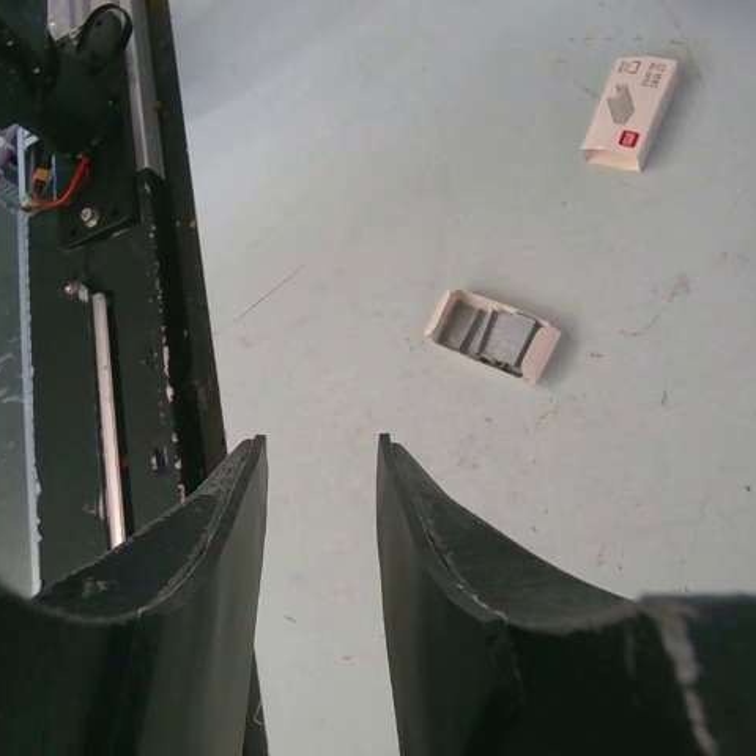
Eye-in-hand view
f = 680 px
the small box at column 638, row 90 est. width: 0.032m
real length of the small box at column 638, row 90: 0.058m
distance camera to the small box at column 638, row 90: 0.344m
